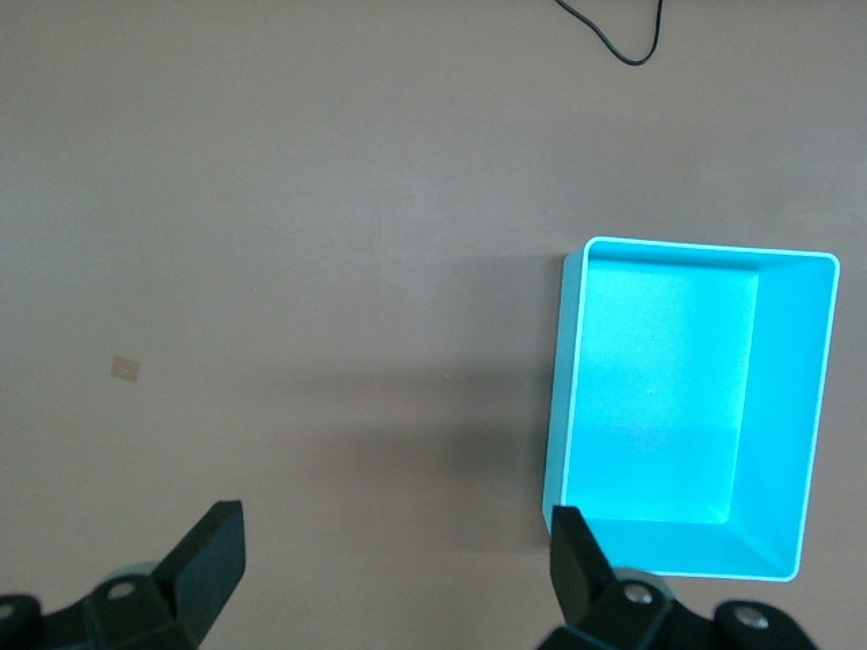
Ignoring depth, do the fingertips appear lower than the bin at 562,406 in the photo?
yes
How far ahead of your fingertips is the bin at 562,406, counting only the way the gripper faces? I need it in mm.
352 mm
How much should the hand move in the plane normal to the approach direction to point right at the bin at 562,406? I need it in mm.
right: 140 mm, down: 61 mm
